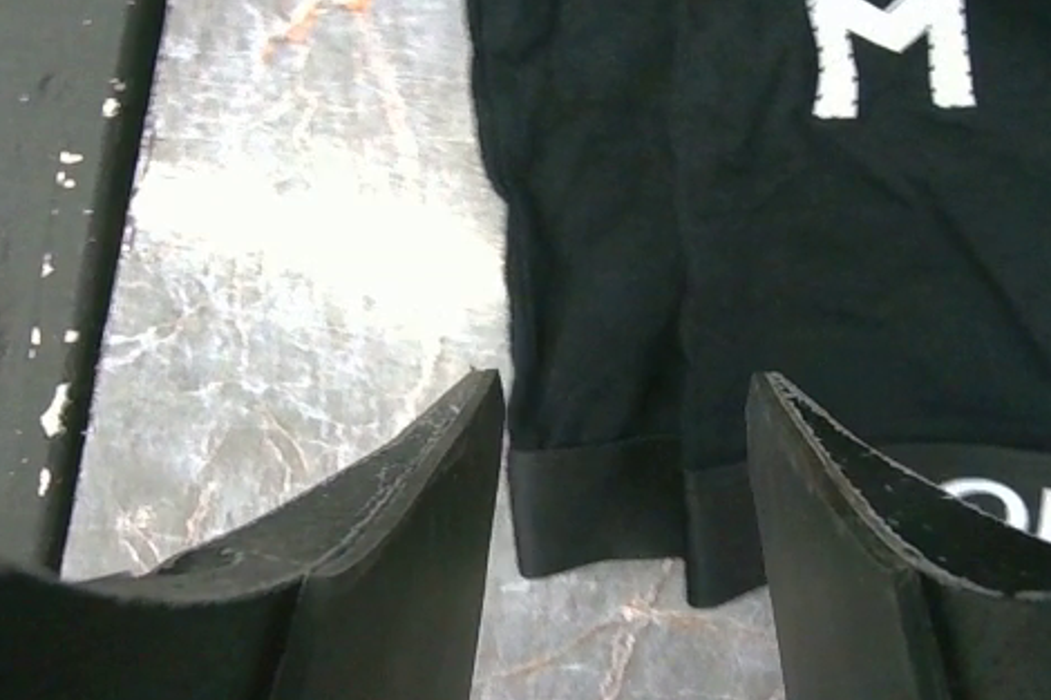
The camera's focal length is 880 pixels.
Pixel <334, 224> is 0 cm above the table.
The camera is 19 cm above the table.
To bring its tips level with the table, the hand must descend 5 cm.
